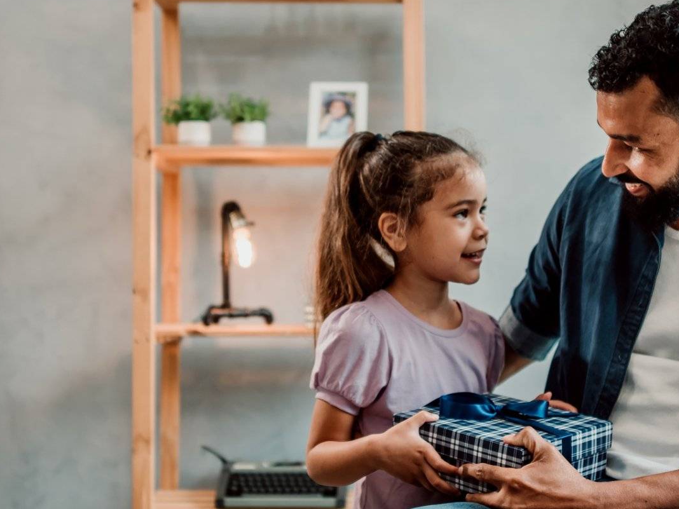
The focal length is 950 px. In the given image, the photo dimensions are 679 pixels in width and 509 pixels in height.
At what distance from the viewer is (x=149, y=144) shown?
2185 millimetres

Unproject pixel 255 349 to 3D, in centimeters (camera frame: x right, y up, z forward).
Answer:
(-22, -25, 249)

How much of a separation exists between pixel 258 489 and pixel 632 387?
105 cm

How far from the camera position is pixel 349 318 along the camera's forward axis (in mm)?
1467

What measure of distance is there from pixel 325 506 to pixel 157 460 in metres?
0.58

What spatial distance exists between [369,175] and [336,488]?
93 centimetres

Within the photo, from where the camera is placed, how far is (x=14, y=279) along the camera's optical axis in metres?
2.51

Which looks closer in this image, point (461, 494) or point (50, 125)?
point (461, 494)

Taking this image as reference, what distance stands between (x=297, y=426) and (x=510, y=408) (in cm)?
121

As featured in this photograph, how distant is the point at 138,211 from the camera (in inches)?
85.8

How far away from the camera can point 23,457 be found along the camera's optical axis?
251 cm

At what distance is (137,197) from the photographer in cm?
218

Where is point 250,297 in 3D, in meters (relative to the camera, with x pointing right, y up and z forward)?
(-0.23, -0.11, 2.49)

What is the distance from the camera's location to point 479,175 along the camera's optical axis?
1520 millimetres

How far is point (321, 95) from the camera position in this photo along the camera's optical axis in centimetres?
229

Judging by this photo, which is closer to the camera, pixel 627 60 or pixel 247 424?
pixel 627 60

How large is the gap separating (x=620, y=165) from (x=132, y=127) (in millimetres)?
1452

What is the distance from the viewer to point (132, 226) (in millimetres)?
2474

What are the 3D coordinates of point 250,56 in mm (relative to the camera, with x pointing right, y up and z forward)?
(-229, 513, 2493)

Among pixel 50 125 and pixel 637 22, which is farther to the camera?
pixel 50 125

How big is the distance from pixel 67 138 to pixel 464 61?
1045 mm
